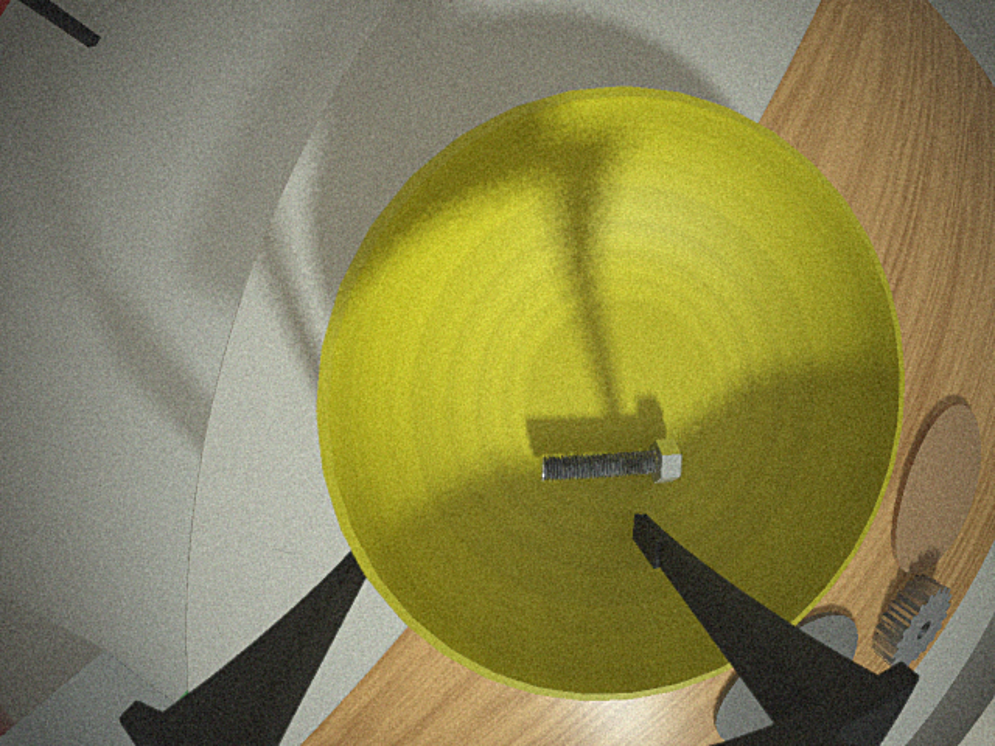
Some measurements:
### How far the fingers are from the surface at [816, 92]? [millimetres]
230 millimetres.

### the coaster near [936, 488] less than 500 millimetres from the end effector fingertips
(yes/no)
Yes.

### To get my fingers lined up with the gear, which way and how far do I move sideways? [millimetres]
Right by 215 millimetres.

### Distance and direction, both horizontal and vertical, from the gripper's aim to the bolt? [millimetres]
Right by 34 millimetres, up by 24 millimetres.

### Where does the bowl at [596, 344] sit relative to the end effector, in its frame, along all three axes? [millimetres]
Right by 27 millimetres, up by 60 millimetres, forward by 5 millimetres.

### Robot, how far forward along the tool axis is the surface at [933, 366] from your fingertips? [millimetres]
6 millimetres.

